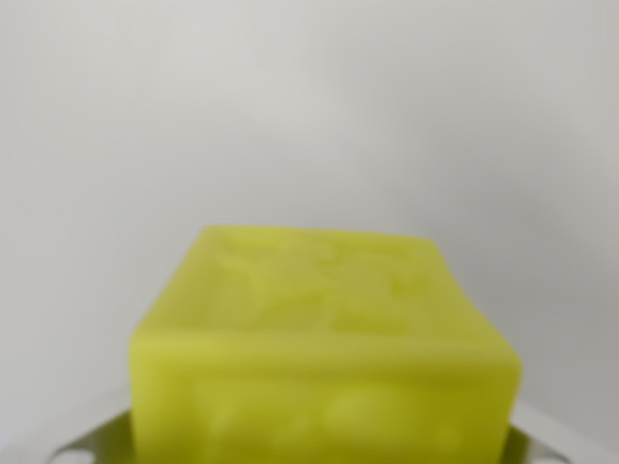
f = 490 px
(1) If I'm looking through this camera, how far away is pixel [512, 329]? Give it in inches. Just the number.
Solution: 15.5
(2) What's the distance from my viewpoint to pixel [371, 225]? Give it in inches. Just the number.
Solution: 14.6
(3) Calculate the distance from pixel [67, 373] to pixel [371, 225]. Give it in inches. Just the number.
Solution: 10.9
(4) What is the depth value of pixel [67, 373]? Give it in inches. Just the number.
Solution: 15.9
(5) Find the distance between pixel [93, 273] and the camera. Give it in inches. Just the number.
Solution: 14.9
(6) Say the depth of pixel [9, 115]. Give it in inches. Just the number.
Solution: 13.6
